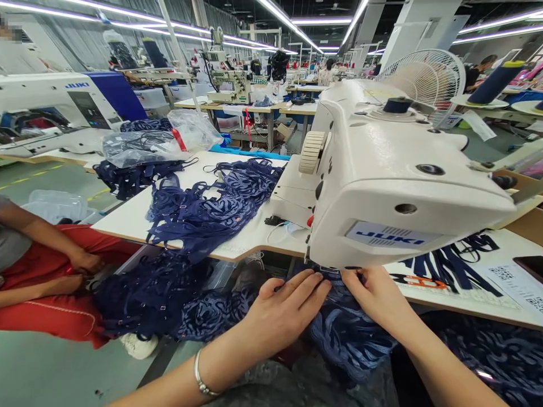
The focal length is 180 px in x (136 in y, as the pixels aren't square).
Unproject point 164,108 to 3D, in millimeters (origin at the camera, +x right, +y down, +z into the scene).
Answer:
(-2291, -2703, 3820)

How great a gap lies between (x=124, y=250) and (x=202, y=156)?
687 millimetres

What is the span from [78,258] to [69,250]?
0.182 ft

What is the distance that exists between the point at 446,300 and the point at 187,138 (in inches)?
42.81

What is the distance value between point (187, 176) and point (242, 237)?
0.42 m

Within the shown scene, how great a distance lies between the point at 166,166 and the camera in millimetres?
670

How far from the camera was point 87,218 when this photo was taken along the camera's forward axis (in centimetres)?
119.0

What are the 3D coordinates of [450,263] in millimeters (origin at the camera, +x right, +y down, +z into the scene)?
(418, 186, 415)

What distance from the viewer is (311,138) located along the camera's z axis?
8.08 inches

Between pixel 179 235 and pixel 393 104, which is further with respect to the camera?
pixel 179 235

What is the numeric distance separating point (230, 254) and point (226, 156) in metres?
0.57

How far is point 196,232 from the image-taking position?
44.5cm

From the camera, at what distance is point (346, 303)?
25.3cm

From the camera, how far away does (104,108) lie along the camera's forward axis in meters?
0.80

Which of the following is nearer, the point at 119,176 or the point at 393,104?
the point at 393,104

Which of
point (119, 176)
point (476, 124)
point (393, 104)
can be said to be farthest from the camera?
point (119, 176)

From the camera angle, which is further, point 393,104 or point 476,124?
point 476,124

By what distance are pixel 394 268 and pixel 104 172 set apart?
42.10 inches

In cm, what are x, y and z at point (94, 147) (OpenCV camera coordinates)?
(-85.2, -35.7, 86.5)

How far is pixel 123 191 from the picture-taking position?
701mm

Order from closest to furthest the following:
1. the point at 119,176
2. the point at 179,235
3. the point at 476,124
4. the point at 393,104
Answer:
the point at 393,104 → the point at 179,235 → the point at 476,124 → the point at 119,176

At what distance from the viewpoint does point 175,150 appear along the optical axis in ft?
2.44

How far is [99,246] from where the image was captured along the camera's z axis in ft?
2.63
